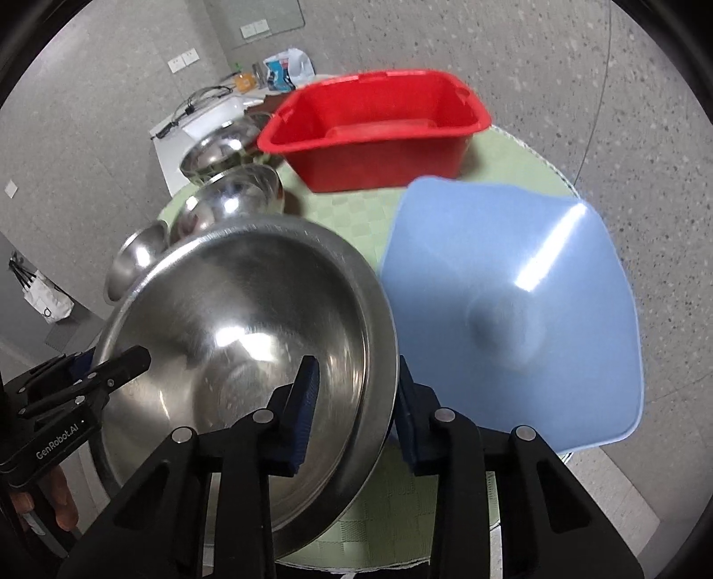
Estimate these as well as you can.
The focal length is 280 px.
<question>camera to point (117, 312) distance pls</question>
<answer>137 mm.</answer>
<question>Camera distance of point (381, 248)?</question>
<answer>224 mm.</answer>
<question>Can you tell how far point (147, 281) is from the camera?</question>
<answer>150 mm.</answer>
